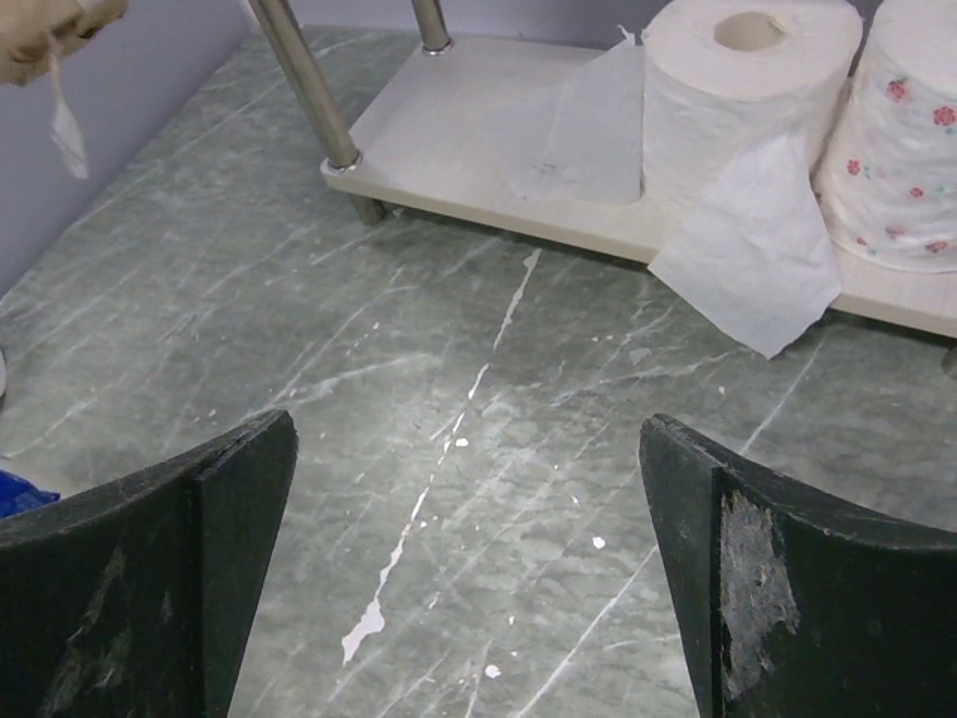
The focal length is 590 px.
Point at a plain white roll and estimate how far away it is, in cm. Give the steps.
Pixel: (739, 71)
Edges: (645, 108), (835, 108)
Size in the image = 835 - 645 = 190 px
Real size ≈ 10.0 cm
Distance from the camera = focal length · real size / size in the image = 590 · 10.0 / 190 = 31.1 cm
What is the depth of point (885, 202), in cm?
31.0
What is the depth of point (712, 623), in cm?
10.5
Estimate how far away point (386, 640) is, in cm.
34.7
